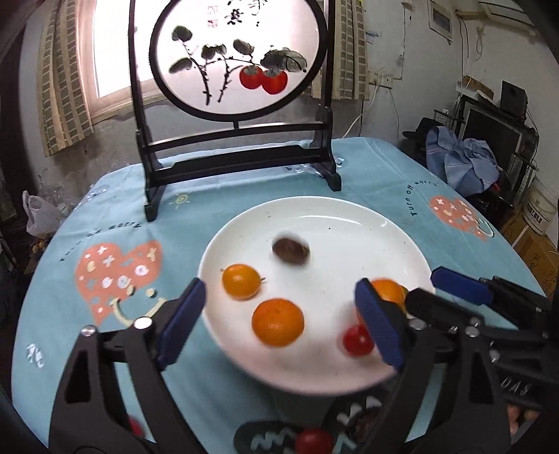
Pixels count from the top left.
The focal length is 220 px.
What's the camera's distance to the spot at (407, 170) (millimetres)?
431 millimetres
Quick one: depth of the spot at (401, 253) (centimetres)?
24 centimetres
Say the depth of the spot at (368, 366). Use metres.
0.14 metres
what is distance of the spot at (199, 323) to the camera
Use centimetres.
19 centimetres
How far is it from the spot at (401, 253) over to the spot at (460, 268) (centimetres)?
10 centimetres
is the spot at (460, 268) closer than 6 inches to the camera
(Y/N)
N
